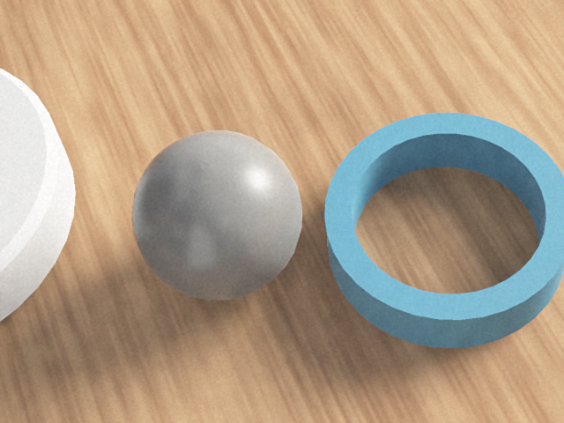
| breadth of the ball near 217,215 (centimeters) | 6.4 |
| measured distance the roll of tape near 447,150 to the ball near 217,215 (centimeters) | 11.8 |
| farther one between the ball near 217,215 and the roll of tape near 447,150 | roll of tape |
